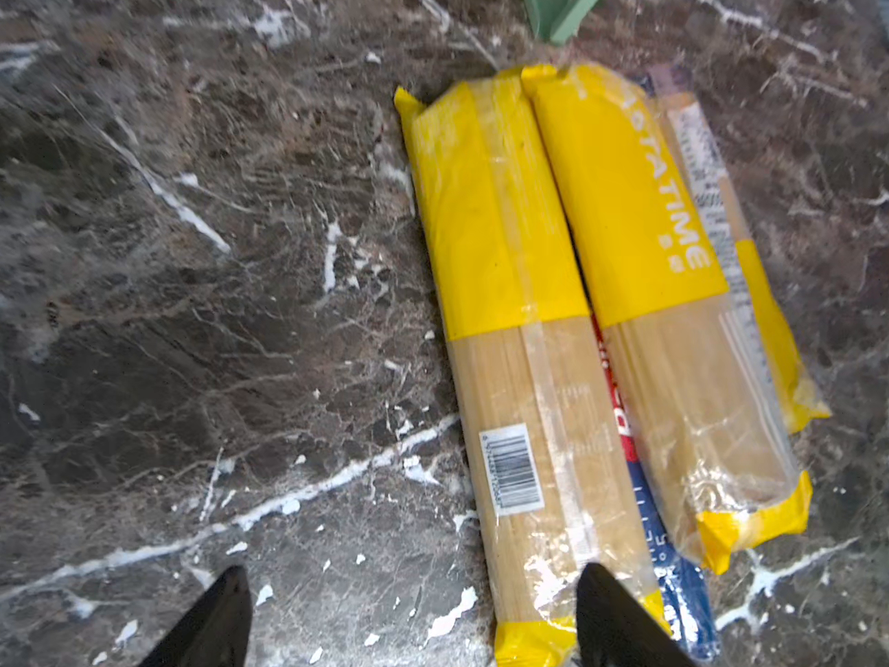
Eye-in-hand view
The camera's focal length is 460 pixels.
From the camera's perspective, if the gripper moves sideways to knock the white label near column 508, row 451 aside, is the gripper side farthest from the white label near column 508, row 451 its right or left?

Left.

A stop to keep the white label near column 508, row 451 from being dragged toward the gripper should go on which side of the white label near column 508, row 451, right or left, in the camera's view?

Left.

